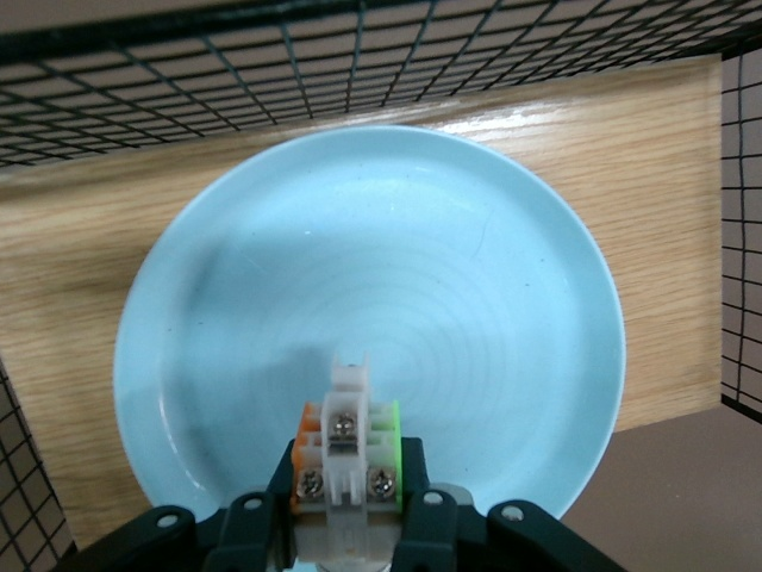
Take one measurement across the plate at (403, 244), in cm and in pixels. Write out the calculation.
Real size ~ 18.3 cm
Opposite edges: (120, 324), (621, 320)
Size in the image = sqrt((621 - 120)**2 + (324 - 320)**2) = 501 px
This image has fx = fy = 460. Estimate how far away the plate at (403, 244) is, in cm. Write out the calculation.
Depth = focal length * real size / size in the image = 460 * 18.3 / 501 = 16.8 cm
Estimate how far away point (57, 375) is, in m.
0.171
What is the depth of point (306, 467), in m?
0.126
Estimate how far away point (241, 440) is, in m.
0.183
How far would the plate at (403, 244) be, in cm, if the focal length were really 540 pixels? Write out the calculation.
Depth = focal length * real size / size in the image = 540 * 18.3 / 501 = 19.7 cm
